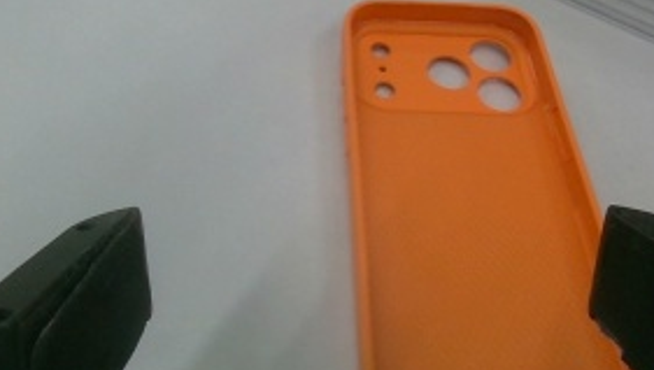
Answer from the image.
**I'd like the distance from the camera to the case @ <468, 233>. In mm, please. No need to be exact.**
157 mm

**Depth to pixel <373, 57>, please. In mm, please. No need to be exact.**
194 mm

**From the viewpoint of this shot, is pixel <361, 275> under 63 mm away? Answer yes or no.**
No

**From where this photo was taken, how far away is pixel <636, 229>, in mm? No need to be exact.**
83 mm

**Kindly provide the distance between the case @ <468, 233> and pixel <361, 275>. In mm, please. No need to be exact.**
38 mm

